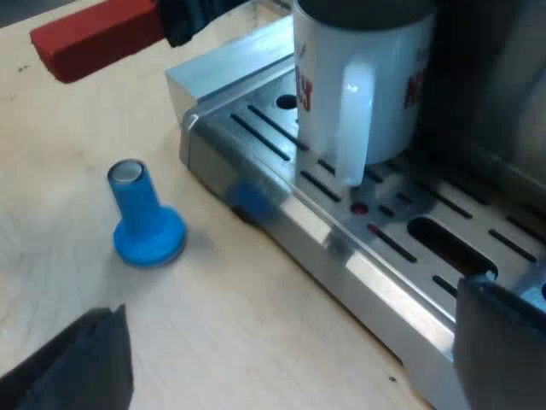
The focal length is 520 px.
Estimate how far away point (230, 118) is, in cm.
40.2
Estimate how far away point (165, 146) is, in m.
0.472
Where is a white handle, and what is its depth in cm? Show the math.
Location: (359, 73)
Opposite edges: (346, 184), (362, 56)
Size in the image = √((362 − 346)² + (184 − 56)²) = 129 px
True size ≈ 7.2 cm
Depth = focal length × true size ÷ size in the image = 520 × 7.2 ÷ 129 = 29.0 cm
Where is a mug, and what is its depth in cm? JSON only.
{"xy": [361, 50], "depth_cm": 28.9}
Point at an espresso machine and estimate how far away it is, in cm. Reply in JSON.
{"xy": [438, 215], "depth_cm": 32.4}
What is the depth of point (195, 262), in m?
0.383
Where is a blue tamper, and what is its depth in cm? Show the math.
Location: (150, 230)
Opposite edges: (142, 162), (152, 265)
Size in the image = √((152 − 142)² + (265 − 162)²) = 103 px
True size ≈ 7.5 cm
Depth = focal length × true size ÷ size in the image = 520 × 7.5 ÷ 103 = 37.9 cm
